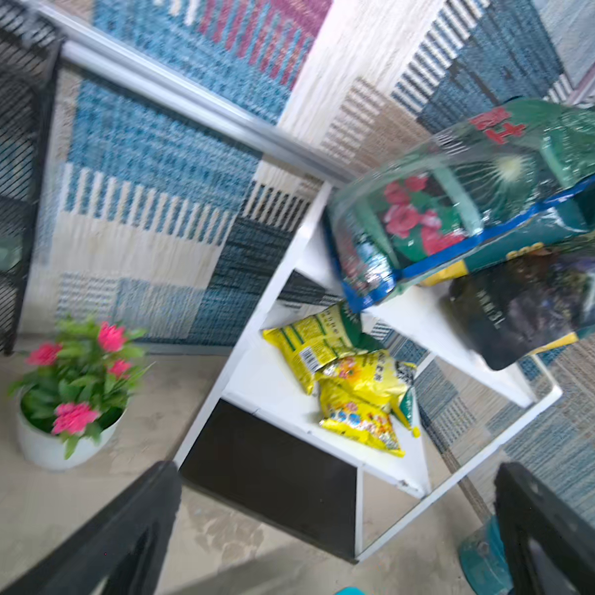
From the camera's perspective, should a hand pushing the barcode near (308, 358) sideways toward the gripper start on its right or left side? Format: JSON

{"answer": "left"}

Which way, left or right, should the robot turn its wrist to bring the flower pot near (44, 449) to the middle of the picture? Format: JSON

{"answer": "left"}

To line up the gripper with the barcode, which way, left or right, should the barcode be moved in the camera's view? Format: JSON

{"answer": "right"}

